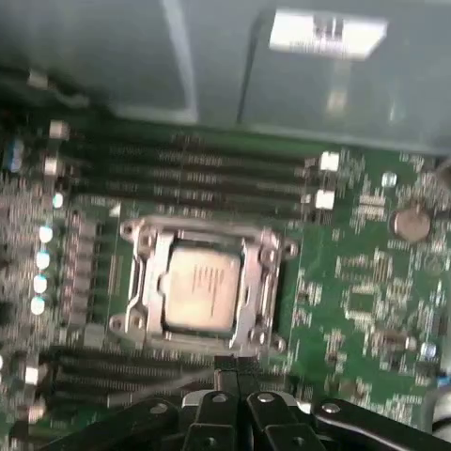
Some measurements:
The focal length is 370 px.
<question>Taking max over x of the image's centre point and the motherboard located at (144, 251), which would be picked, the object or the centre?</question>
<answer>the centre</answer>
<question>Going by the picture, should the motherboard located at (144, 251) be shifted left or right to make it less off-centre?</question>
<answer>right</answer>
